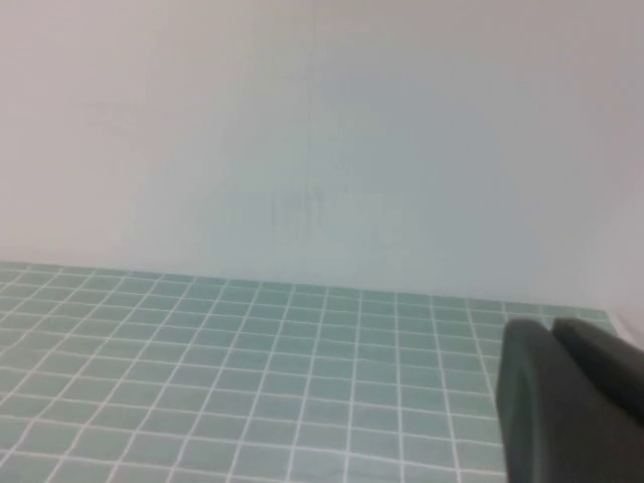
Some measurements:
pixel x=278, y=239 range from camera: 873 millimeters
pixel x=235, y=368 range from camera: 720 millimeters
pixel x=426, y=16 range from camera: 706 millimeters
